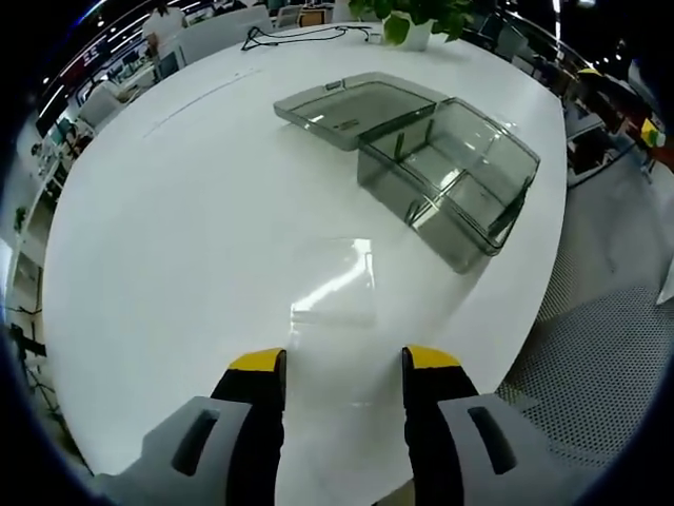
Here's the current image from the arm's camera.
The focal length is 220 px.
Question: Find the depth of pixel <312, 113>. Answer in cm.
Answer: That's 17.6 centimetres.

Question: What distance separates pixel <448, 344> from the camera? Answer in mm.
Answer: Depth: 123 millimetres.

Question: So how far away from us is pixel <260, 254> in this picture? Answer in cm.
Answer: Roughly 14.8 centimetres.

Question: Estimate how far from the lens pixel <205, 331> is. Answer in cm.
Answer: About 12.4 centimetres.

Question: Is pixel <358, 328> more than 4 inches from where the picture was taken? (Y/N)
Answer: Y.

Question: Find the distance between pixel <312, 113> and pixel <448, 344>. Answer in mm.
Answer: About 218 millimetres.

